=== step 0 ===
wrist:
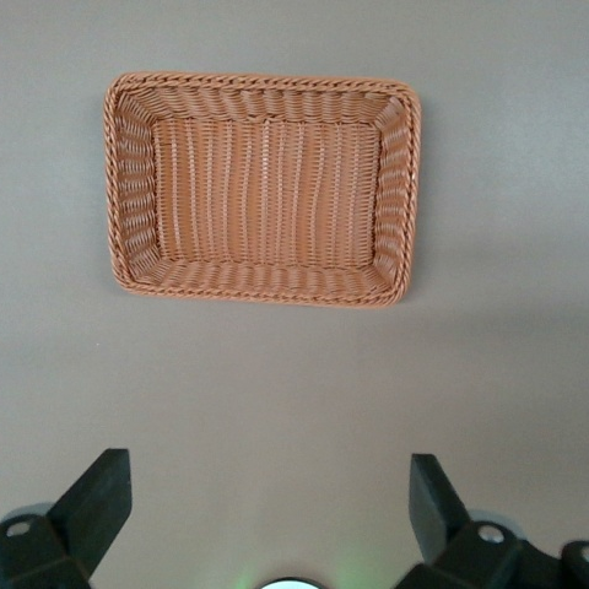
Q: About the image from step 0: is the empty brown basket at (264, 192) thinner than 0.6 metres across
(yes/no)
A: Yes
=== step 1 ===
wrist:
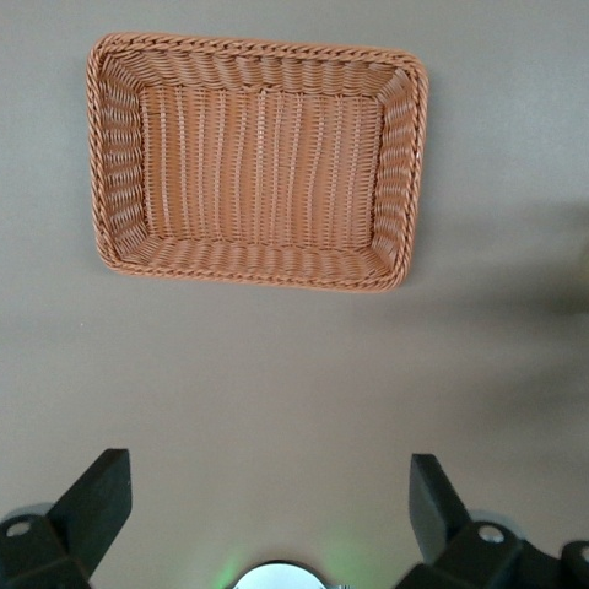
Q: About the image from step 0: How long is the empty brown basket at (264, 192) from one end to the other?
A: Around 0.346 metres, longest side.
